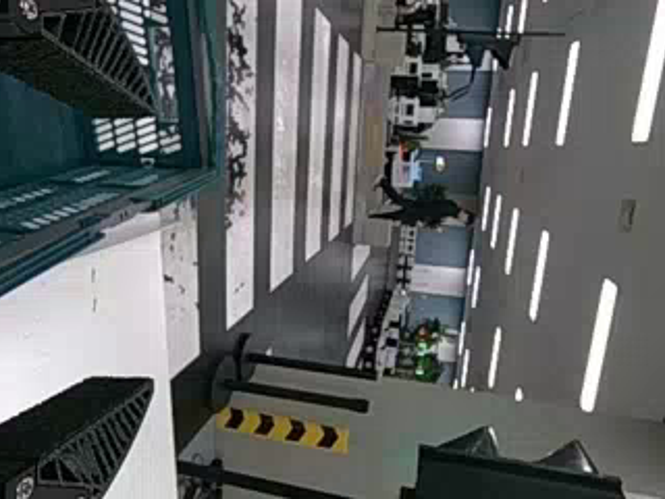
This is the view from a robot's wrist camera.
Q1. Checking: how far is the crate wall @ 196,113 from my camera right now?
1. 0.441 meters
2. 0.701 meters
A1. 1

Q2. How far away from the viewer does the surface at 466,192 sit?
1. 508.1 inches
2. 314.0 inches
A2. 1

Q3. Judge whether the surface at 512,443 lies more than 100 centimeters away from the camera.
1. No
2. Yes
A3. 2

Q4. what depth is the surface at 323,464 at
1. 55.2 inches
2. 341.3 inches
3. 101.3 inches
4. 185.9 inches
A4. 3

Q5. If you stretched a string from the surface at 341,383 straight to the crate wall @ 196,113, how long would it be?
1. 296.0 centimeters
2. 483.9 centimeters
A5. 1

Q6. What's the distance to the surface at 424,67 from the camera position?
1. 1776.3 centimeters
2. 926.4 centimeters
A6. 2

